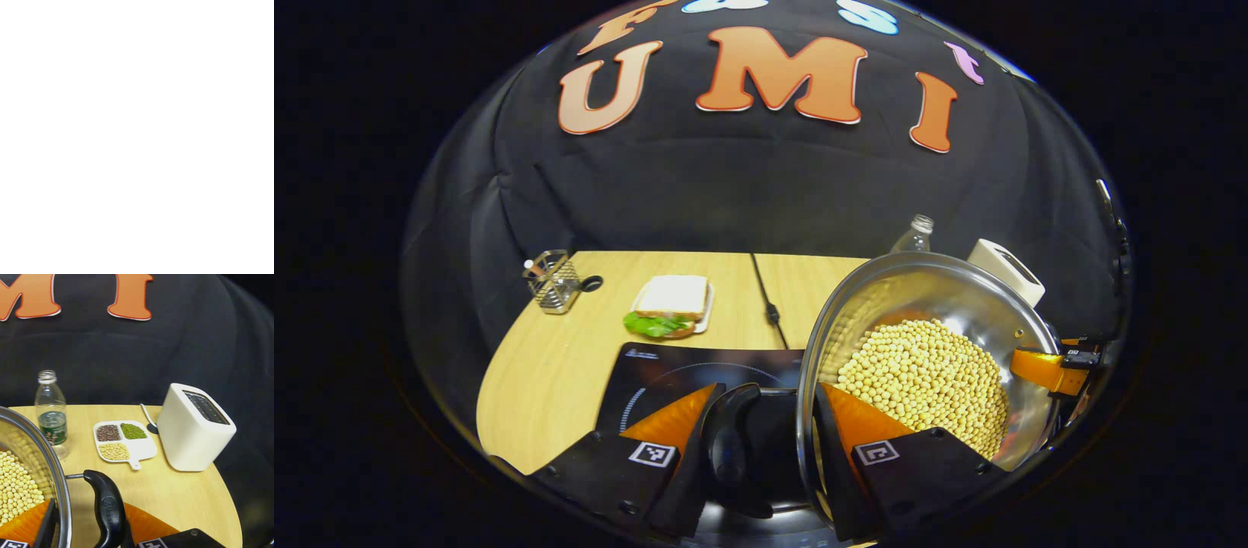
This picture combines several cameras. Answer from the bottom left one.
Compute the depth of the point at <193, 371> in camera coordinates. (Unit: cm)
67.0
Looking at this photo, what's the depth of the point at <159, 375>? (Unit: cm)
64.3
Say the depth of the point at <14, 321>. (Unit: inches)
12.9
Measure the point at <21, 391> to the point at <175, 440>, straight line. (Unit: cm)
54.6
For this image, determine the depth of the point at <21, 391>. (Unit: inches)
19.0
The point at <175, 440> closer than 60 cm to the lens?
yes
